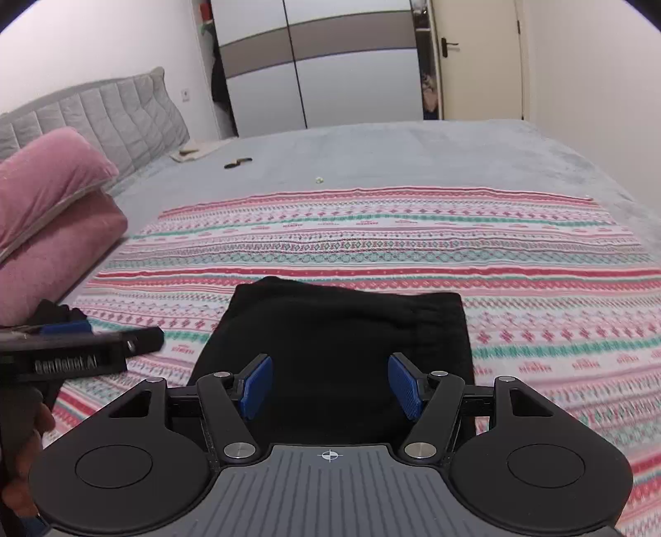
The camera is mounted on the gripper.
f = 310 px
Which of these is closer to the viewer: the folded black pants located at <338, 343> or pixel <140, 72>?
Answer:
The folded black pants located at <338, 343>
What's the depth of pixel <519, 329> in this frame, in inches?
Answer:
12.6 in
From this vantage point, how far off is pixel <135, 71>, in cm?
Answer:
119.5 cm
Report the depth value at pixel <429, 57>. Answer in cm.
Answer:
155.2 cm
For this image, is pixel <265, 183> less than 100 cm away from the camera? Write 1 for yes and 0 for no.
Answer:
1
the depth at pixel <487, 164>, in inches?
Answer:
30.0 in
